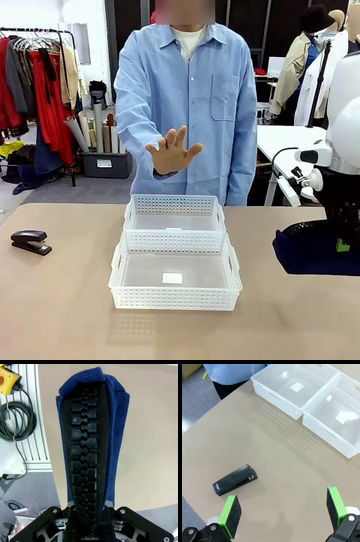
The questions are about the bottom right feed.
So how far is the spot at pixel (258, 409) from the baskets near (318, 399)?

About 211 millimeters.

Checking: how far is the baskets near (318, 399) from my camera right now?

About 506 millimeters.

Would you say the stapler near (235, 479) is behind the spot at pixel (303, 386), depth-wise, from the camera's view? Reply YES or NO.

NO.

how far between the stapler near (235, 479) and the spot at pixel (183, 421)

About 1593 millimeters.

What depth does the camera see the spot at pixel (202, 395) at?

About 1769 millimeters.

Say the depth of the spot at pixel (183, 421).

About 1629 millimeters.

